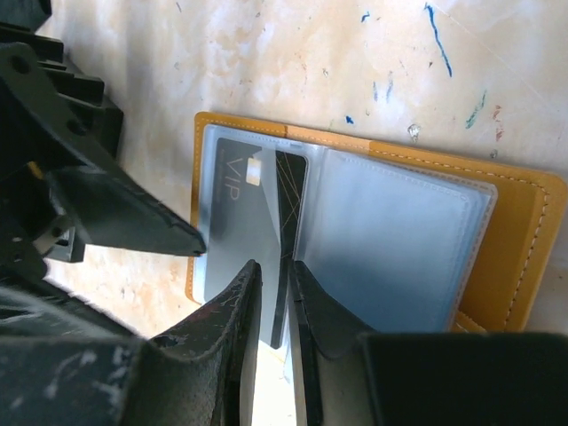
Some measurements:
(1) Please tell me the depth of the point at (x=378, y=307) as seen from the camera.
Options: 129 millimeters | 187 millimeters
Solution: 129 millimeters
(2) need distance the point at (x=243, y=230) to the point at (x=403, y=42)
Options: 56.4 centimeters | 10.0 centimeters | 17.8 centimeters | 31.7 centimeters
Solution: 10.0 centimeters
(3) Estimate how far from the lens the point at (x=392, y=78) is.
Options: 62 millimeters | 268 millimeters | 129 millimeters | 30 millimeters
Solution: 129 millimeters
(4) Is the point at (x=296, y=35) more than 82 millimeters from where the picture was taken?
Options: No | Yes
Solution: Yes
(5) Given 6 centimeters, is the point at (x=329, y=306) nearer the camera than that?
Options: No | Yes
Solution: No
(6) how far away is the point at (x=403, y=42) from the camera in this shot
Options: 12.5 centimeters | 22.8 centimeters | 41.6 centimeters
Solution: 12.5 centimeters
